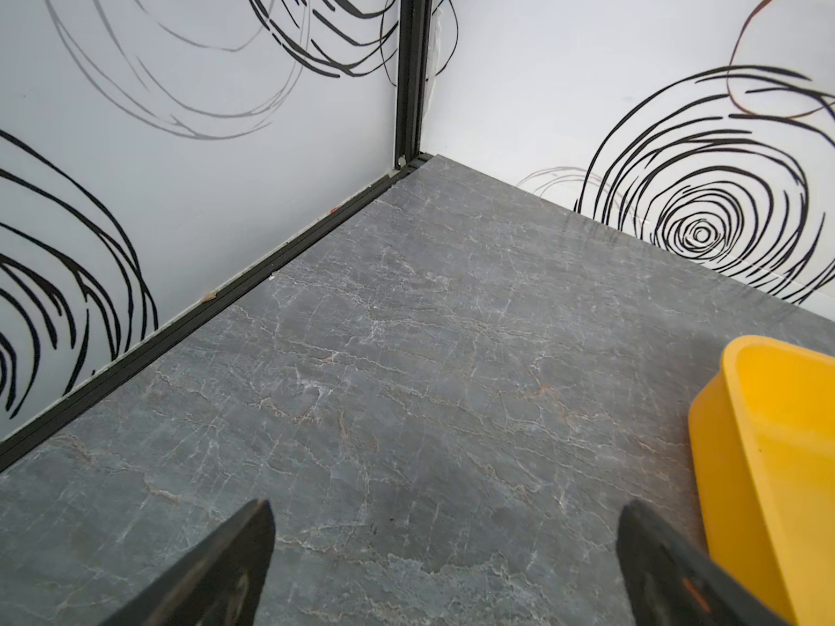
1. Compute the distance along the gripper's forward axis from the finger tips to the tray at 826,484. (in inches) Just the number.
4.9
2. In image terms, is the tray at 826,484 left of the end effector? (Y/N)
N
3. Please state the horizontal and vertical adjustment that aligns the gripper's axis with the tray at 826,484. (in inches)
right by 11.3 / down by 5.8
